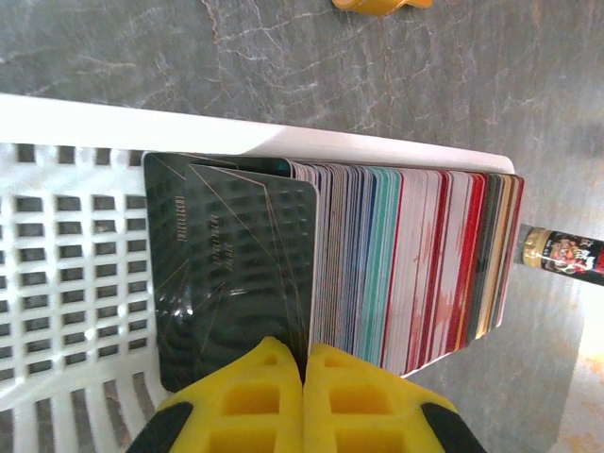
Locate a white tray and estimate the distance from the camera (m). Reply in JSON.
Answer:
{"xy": [75, 235], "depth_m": 0.112}

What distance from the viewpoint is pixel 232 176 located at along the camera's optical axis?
93 millimetres

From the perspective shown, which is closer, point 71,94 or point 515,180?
point 71,94

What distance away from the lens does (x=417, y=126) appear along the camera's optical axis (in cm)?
20.6

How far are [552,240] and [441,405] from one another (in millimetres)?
322

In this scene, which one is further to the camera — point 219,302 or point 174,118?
point 219,302

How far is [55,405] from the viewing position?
12.0 centimetres

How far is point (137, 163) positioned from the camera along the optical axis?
119 mm

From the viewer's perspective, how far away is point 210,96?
5.19 inches

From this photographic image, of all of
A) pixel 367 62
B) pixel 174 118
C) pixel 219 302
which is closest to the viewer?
pixel 174 118

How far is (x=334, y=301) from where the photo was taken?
11.7 cm

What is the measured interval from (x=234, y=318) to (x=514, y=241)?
6.35 inches

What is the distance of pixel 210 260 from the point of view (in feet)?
0.346

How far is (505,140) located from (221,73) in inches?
8.89

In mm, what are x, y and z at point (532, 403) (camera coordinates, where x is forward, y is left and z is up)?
(465, -289, -229)

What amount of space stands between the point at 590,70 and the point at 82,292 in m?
0.438

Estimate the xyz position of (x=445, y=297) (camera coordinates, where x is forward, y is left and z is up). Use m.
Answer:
(0.159, -0.061, -0.032)

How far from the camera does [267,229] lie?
9.0cm
